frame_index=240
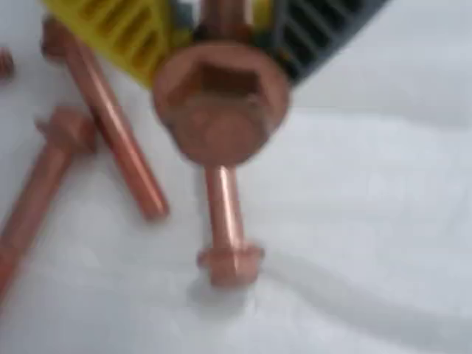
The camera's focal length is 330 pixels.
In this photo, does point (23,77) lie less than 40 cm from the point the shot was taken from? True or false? true
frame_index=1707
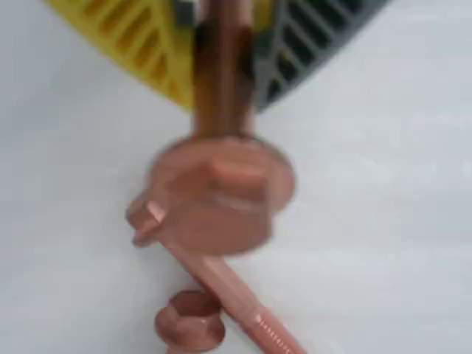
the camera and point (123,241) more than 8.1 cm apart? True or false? true
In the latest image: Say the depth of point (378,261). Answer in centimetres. 18.7 cm
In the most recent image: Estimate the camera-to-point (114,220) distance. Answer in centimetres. 20.3 cm
